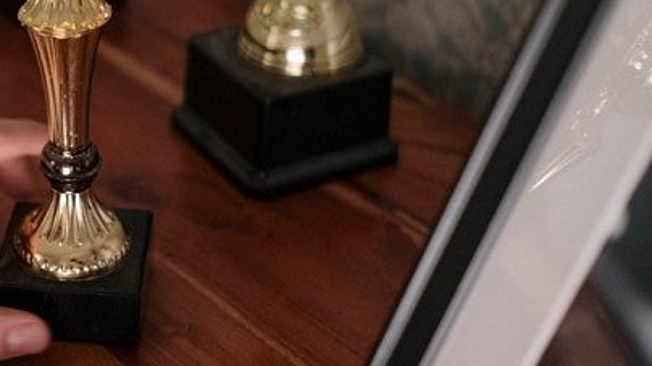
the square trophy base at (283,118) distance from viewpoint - 81.4 cm
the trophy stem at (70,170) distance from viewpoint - 72.4 cm
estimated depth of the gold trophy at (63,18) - 69.2 cm
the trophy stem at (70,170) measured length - 9.2 cm
